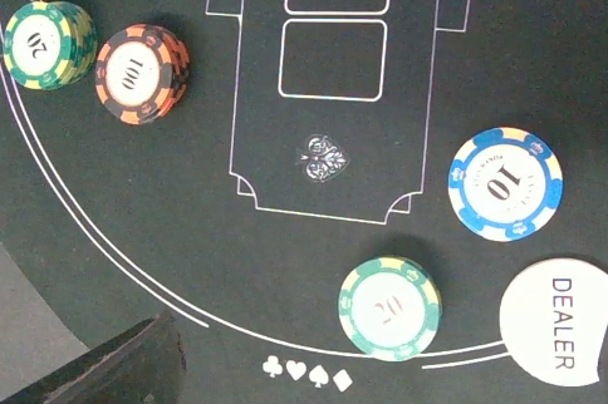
On screen, must the green-rimmed chip seen at (388, 305) move down or up to reach the blue-and-white chip seen at (505, 177)?
Up
Which way — left or right — should the gripper slide to line up with the blue-and-white chip seen at (505, 177)?
Right
As the image shows it, is the blue-and-white chip seen at (505, 177) left or right of the green-rimmed chip seen at (388, 305)?
Right
Say the robot moves its gripper 20 cm forward in the direction it's pointing. Would the fingertips end up short of where they'd be level with the blue-and-white chip seen at (505, 177)?
Nope
So if the arm pushes the gripper 3.8 cm forward, do the fingertips end up past the green-rimmed chip seen at (388, 305) or not?
Nope
